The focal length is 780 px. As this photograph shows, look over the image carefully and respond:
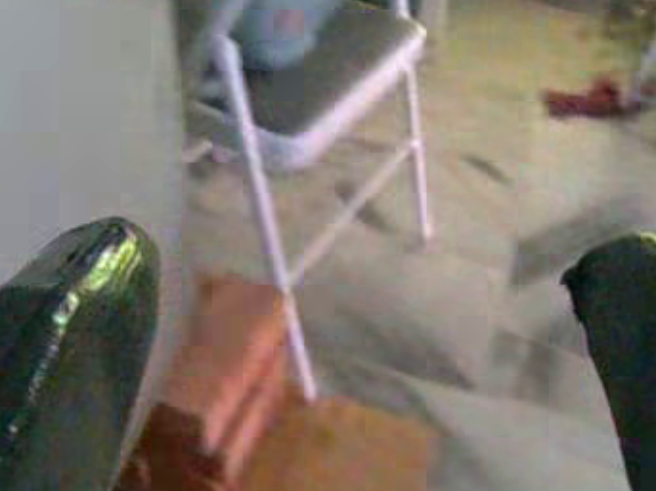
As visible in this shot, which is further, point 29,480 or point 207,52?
point 207,52

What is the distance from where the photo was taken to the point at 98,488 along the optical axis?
84 millimetres

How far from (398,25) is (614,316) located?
1019mm

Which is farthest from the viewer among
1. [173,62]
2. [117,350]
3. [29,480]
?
[173,62]

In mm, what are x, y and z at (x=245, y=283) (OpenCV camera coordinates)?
(-101, 47, 946)

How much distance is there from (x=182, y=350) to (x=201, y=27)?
1.146 ft

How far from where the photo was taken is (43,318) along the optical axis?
72 mm

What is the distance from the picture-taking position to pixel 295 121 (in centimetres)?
86.6

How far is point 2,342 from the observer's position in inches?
2.70

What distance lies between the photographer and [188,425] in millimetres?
816

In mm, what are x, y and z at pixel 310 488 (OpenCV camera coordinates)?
(-22, 297, 959)

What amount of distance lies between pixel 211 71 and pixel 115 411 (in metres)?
0.769

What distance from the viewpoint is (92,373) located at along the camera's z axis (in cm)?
7.8

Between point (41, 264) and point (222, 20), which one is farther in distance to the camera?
point (222, 20)

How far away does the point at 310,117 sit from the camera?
34.51 inches

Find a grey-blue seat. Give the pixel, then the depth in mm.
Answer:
[335, 50], 990 mm

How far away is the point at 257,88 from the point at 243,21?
0.332ft

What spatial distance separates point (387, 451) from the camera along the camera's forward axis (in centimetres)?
100.4
